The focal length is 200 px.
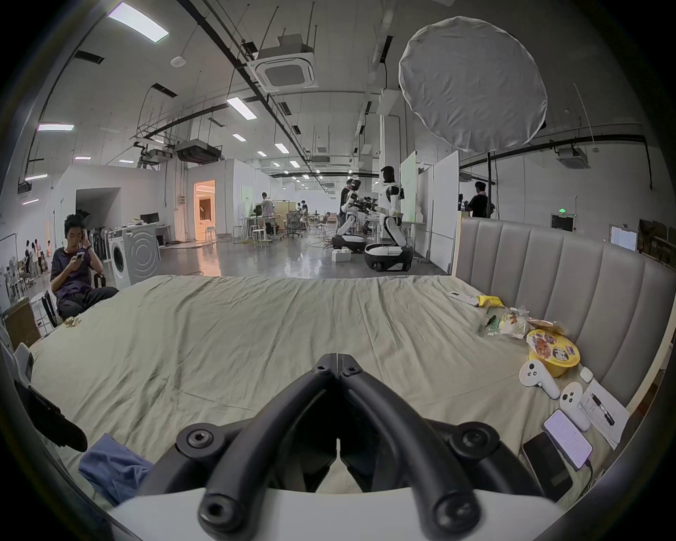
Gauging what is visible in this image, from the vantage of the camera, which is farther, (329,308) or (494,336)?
(329,308)

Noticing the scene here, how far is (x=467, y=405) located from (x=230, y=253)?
5.001m

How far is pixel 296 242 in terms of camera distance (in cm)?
545.2

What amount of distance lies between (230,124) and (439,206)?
7.315 meters

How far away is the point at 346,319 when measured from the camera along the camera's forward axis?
620 millimetres

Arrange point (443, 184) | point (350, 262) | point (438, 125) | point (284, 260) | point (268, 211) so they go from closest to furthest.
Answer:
point (438, 125) < point (443, 184) < point (350, 262) < point (284, 260) < point (268, 211)

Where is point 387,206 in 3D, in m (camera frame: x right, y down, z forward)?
(0.689, -0.911, 2.679)

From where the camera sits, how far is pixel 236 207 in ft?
20.560

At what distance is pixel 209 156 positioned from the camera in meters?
5.313

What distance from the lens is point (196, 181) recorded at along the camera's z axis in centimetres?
573.5

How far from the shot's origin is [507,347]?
16.12 inches

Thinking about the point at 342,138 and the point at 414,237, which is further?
the point at 342,138

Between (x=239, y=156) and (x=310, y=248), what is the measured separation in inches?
210.55

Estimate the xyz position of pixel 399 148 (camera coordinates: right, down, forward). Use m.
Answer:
(1.835, -3.683, 5.145)

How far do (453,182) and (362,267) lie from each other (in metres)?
1.853

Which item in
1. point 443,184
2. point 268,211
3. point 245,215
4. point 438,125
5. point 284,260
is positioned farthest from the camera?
point 245,215

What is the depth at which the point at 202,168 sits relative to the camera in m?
5.658

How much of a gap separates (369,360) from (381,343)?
0.074 metres

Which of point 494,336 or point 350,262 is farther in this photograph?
point 350,262

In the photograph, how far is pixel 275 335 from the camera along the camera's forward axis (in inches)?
20.42

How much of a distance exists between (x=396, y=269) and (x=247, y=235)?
17.698ft

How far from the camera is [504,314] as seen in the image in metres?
0.520

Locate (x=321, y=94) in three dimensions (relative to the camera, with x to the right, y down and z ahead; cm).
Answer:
(-53.3, -562.9, 472.8)
